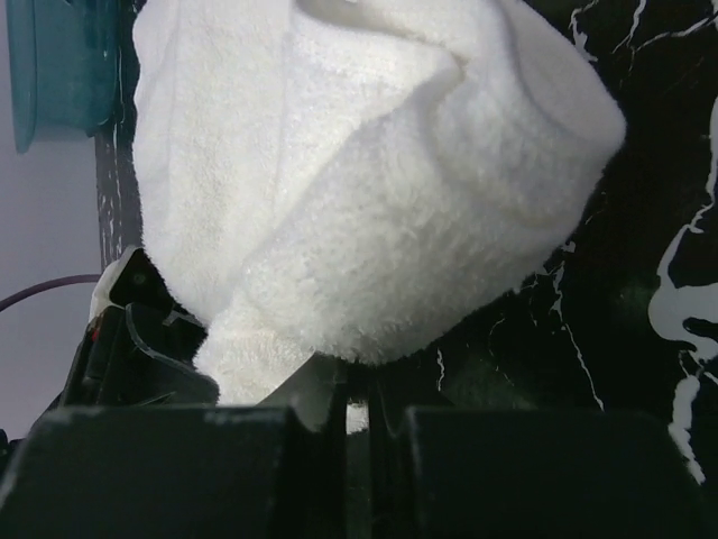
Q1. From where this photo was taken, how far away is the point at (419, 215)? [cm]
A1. Somewhere near 10 cm.

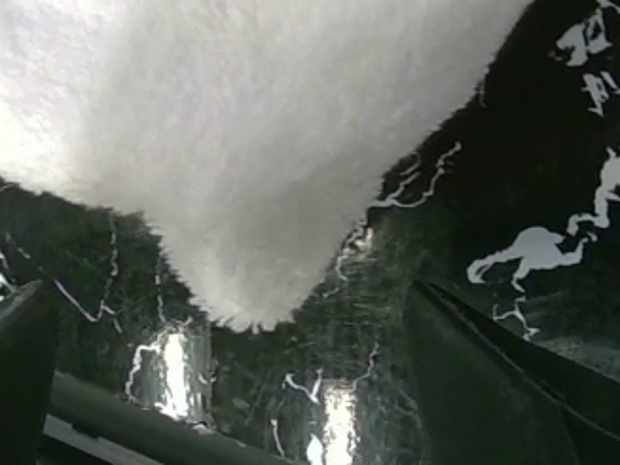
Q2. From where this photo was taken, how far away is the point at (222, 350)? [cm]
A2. Somewhere near 20 cm.

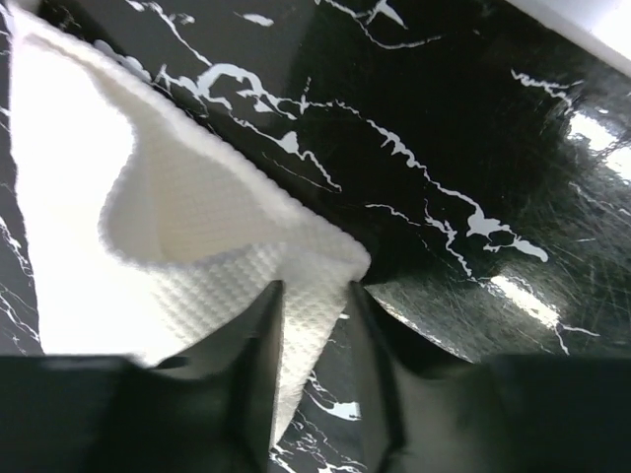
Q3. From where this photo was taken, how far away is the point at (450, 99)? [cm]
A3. Somewhere near 11 cm.

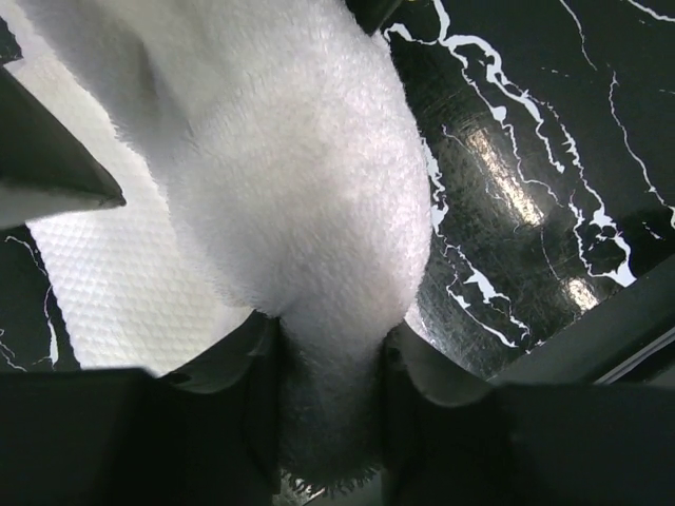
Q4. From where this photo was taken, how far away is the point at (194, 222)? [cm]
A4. Somewhere near 11 cm.

